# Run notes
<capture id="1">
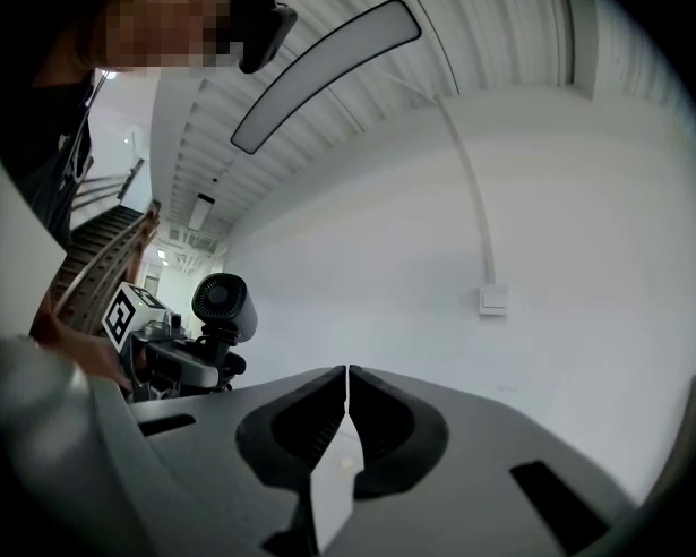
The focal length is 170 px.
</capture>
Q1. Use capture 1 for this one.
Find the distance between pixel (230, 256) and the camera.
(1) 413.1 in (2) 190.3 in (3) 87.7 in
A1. 3

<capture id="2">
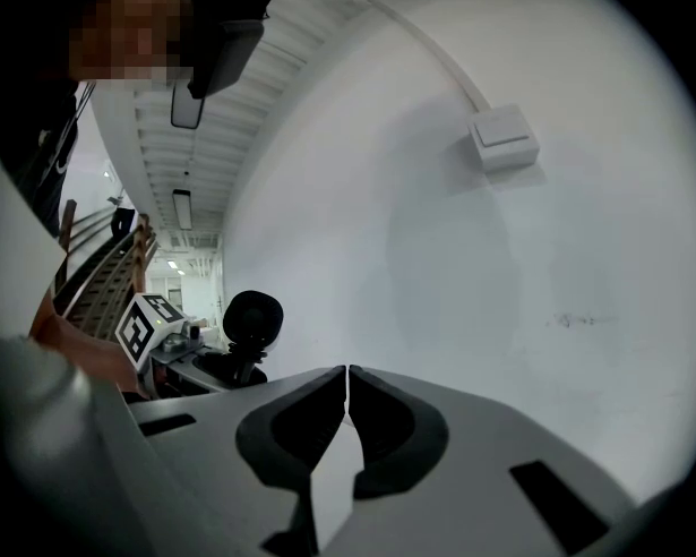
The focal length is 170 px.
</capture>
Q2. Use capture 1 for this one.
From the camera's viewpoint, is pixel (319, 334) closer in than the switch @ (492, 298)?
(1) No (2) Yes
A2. 1

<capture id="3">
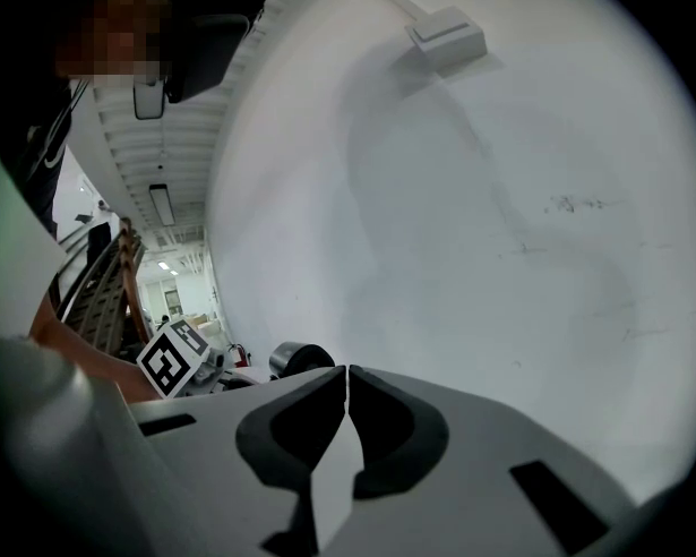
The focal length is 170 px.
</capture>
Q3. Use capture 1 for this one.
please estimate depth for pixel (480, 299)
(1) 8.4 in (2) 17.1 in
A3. 2

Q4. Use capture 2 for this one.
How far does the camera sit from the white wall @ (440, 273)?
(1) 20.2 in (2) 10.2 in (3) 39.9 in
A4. 2

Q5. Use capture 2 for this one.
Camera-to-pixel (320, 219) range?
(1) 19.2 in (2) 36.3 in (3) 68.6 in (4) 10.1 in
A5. 1

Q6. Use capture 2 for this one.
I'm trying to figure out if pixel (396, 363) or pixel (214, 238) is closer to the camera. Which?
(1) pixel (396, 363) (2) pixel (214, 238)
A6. 1

